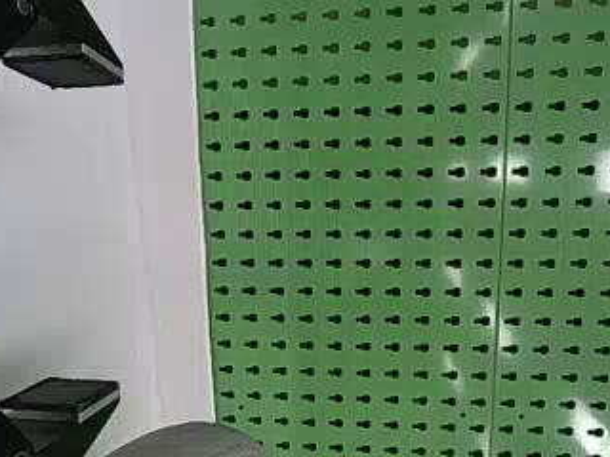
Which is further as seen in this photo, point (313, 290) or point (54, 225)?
point (313, 290)

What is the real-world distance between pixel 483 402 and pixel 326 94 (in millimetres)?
587

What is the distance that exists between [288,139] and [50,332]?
17.13 inches

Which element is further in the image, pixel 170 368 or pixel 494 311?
pixel 494 311

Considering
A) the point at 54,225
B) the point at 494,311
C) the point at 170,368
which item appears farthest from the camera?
the point at 494,311

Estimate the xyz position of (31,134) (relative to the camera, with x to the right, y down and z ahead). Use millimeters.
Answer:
(-252, -87, 386)

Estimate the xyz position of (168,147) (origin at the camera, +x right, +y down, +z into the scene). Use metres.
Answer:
(-0.225, -0.134, 0.687)

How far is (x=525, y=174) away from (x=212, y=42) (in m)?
0.55

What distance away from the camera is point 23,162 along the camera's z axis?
14.87 inches

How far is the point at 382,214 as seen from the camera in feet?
2.21

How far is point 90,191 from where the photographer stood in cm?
45.0

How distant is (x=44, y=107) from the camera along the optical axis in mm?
402

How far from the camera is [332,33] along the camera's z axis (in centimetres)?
64.9

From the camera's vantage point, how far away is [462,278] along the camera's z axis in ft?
2.21

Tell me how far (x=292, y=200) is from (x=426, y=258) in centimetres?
24.1

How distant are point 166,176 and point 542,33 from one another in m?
0.63

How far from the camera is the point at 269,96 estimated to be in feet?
2.21

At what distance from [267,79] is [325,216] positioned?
24.2 cm

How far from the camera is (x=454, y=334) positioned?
2.253ft

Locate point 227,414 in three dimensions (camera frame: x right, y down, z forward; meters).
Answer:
(-0.142, 0.343, 0.758)

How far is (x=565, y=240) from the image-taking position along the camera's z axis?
0.64 meters

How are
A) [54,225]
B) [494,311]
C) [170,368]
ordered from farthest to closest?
[494,311] → [170,368] → [54,225]
